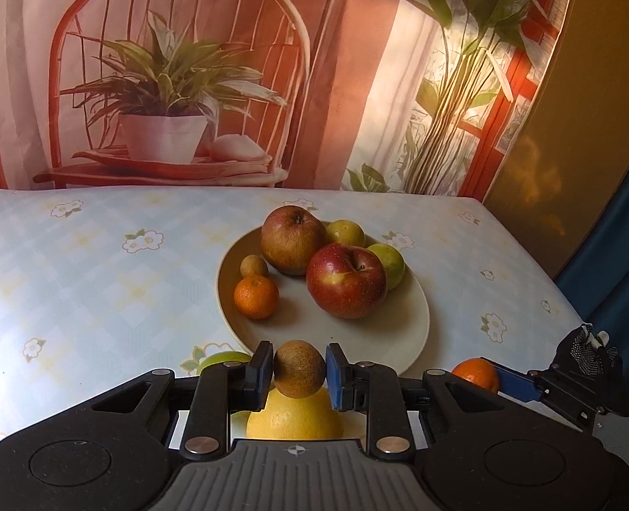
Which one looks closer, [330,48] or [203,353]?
[203,353]

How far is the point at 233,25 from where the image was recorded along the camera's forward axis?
0.35 m

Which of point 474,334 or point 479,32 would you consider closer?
point 474,334

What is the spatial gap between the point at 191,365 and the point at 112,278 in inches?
4.81

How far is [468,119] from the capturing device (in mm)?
559

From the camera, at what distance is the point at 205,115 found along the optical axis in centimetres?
43.9

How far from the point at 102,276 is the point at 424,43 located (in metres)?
0.57

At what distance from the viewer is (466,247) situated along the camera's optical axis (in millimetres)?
445

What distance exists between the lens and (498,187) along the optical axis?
69.2 cm

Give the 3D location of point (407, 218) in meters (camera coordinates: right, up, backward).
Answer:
(0.137, 0.054, -0.462)

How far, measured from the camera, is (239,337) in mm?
229

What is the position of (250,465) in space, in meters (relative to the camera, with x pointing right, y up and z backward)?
(-0.012, -0.041, -0.053)

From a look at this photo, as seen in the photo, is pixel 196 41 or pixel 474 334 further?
pixel 196 41

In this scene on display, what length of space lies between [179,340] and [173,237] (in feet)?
0.42

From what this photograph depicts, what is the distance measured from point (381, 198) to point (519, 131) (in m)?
0.43

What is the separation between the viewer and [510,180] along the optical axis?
0.67 metres

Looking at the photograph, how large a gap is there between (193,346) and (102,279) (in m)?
0.12

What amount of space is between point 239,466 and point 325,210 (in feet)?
1.28

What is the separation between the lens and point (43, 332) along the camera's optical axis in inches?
7.91

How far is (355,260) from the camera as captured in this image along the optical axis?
266mm

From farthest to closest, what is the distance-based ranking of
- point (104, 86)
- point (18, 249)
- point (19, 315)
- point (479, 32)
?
point (479, 32), point (104, 86), point (18, 249), point (19, 315)

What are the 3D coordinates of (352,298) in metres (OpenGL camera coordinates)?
(0.029, -0.033, -0.252)

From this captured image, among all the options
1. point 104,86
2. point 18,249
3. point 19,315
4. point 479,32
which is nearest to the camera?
point 19,315
